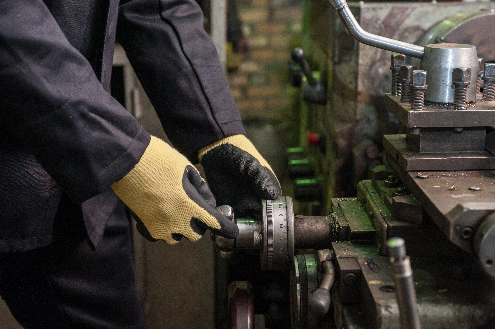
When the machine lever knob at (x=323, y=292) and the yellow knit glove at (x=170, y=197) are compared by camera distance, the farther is the yellow knit glove.
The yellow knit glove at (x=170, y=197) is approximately twelve centimetres in width.
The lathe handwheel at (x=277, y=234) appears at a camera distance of ninety-three centimetres.
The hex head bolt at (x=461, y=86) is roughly two centimetres across.
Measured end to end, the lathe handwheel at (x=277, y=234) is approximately ten centimetres.
